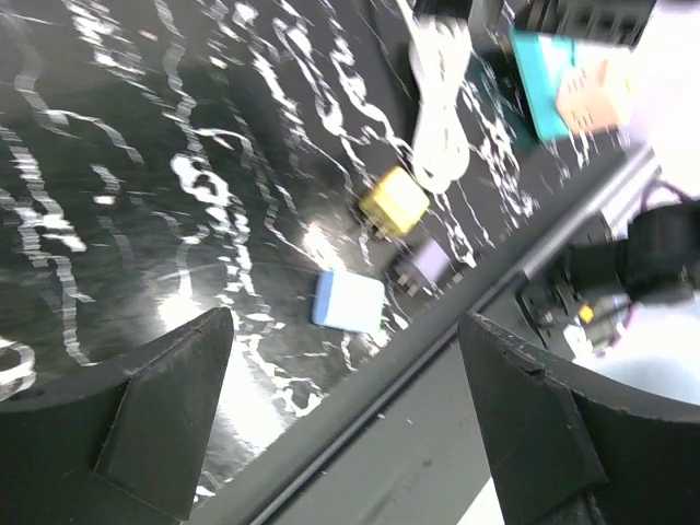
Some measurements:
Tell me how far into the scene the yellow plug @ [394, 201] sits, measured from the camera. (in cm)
I'd say 34.9 cm.
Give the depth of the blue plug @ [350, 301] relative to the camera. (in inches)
Roughly 12.3 in.
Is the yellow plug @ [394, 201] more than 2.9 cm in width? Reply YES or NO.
YES
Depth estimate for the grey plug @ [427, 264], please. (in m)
0.354 m, roughly.
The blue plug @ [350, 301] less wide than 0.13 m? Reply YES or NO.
YES
